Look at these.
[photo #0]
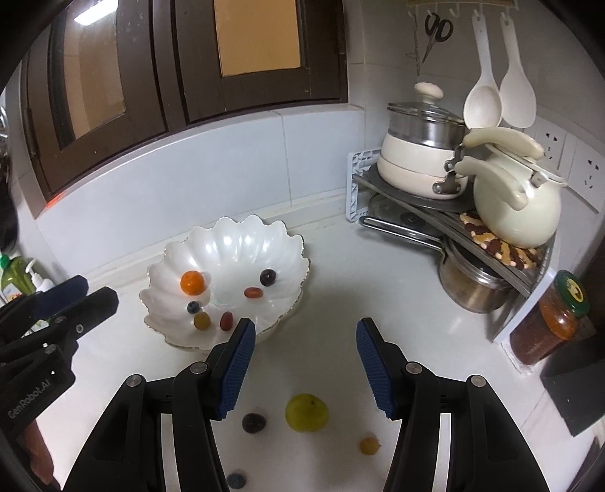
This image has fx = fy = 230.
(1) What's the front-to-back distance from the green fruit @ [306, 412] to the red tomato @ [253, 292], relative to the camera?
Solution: Depth difference is 0.158 meters.
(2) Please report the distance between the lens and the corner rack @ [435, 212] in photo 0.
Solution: That's 0.321 meters.
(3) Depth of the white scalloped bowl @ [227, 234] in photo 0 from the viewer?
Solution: 0.444 meters or so.
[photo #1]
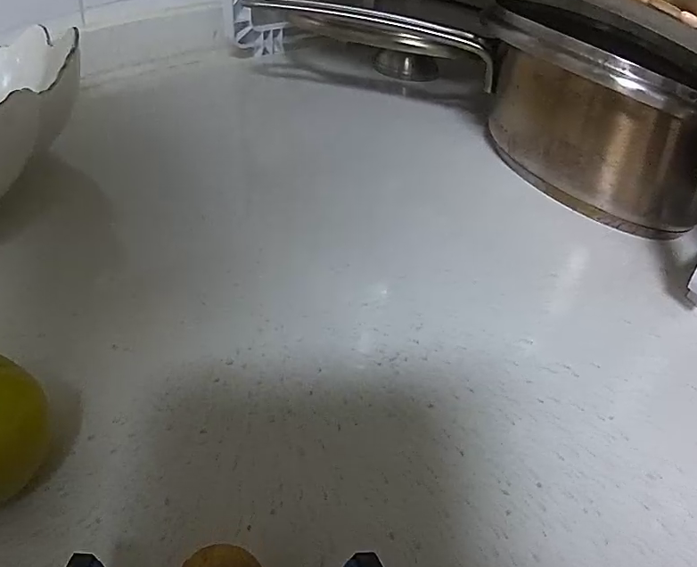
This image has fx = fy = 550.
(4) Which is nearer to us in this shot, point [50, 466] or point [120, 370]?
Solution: Point [50, 466] is nearer.
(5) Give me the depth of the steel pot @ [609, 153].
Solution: Looks like 0.268 meters.
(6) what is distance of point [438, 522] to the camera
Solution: Maybe 0.144 meters.
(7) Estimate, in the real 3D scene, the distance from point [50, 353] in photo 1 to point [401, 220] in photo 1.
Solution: It's about 0.165 meters.
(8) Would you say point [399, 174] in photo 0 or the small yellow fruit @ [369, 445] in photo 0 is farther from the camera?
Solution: That's point [399, 174] in photo 0.
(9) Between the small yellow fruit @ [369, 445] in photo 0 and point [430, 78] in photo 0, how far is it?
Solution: Approximately 0.567 meters.
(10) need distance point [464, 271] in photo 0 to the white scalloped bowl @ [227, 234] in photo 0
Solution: 0.426 meters or so.
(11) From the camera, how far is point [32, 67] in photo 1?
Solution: I'd say 0.303 meters.
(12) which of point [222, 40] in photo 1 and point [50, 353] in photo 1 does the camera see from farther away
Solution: Point [222, 40] in photo 1 is the farther one.
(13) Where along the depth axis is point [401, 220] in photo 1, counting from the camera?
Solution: It's 0.261 meters away.
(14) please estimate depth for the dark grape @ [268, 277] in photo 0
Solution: Roughly 0.379 meters from the viewpoint.
